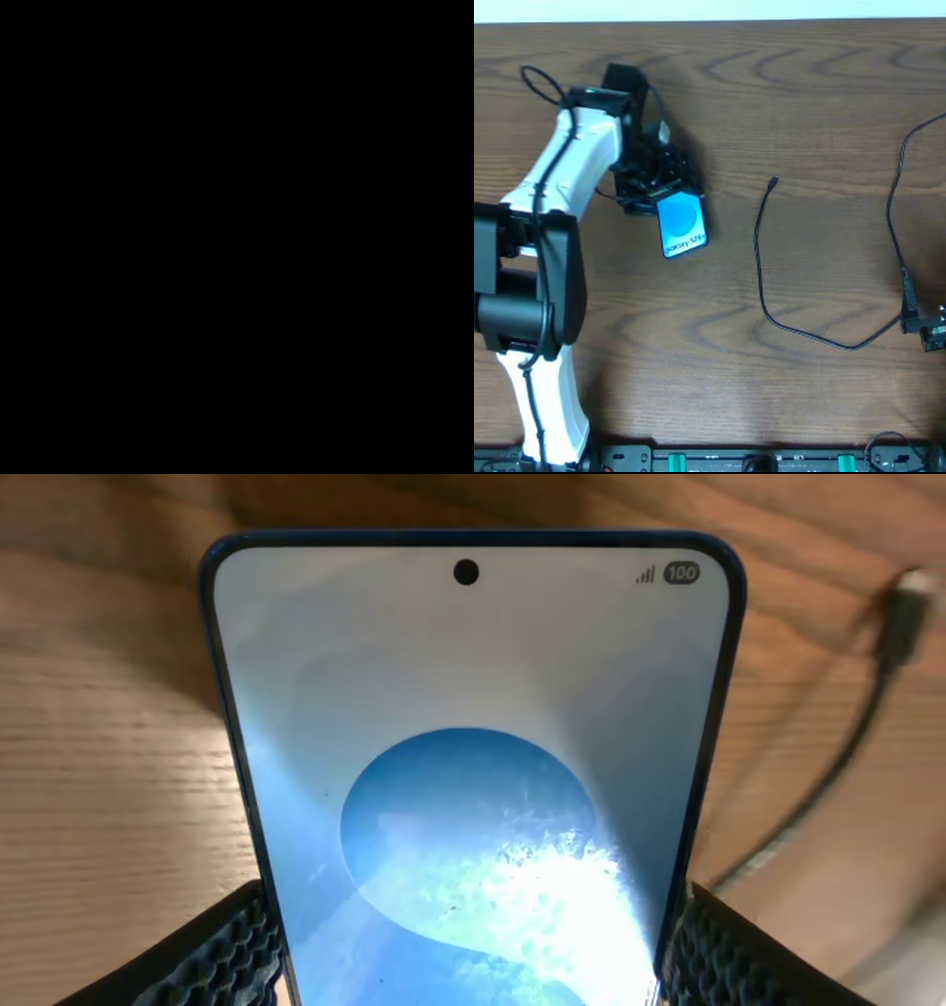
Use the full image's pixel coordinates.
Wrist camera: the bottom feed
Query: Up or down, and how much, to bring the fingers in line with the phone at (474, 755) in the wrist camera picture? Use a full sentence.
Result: In the wrist camera image, the vertical offset of the phone at (474, 755) from the gripper's pointing line is 3.9 cm up.
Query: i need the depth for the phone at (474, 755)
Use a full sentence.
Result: From where the picture was taken, the phone at (474, 755) is about 7.2 cm away.
